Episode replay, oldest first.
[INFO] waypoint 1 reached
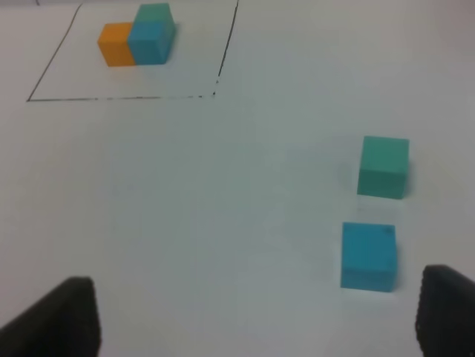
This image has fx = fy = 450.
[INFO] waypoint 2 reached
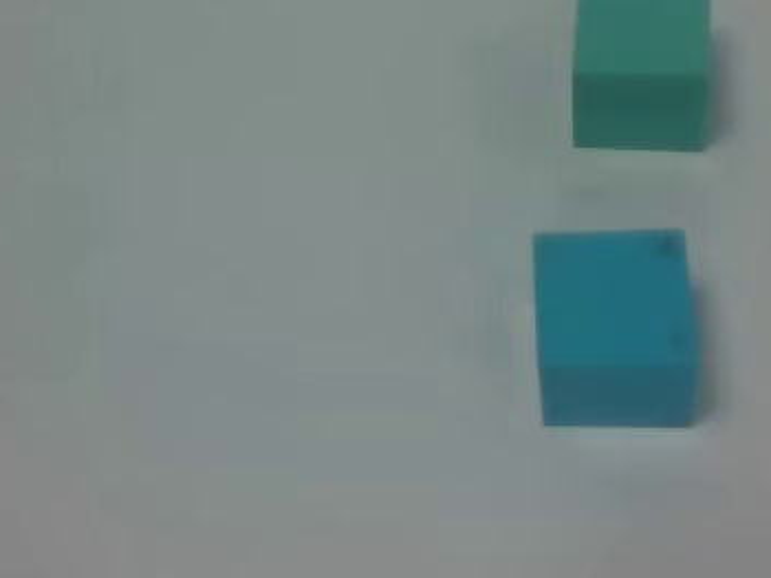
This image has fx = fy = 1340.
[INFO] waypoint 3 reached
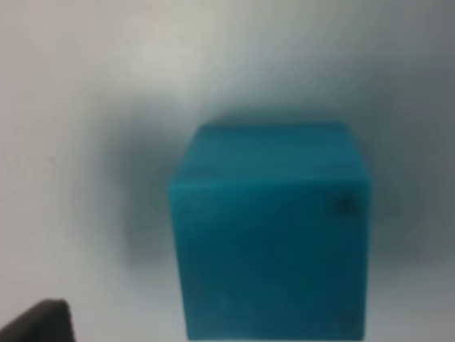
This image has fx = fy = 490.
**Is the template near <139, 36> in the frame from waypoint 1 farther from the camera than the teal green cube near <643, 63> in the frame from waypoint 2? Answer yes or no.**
Yes

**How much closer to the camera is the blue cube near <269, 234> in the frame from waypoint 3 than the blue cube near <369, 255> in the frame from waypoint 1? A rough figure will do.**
0.25m

